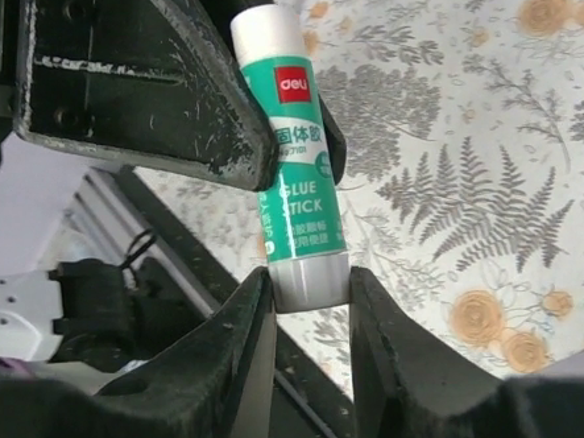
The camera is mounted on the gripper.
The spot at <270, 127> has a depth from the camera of 0.133 m.
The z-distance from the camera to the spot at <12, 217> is 0.768 m.
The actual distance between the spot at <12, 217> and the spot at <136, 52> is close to 0.696 m.
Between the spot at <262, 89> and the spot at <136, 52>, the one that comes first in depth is the spot at <262, 89>.
